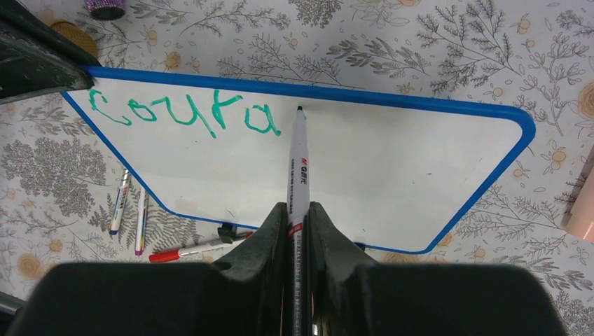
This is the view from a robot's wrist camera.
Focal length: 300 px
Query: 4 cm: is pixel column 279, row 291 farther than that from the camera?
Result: Yep.
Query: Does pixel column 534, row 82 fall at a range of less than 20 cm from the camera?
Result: Nope.
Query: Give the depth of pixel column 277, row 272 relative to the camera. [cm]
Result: 8.7 cm.
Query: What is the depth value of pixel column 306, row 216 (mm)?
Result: 125 mm.
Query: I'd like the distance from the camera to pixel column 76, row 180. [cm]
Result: 39.6 cm.
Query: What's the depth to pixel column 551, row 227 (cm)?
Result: 32.7 cm.
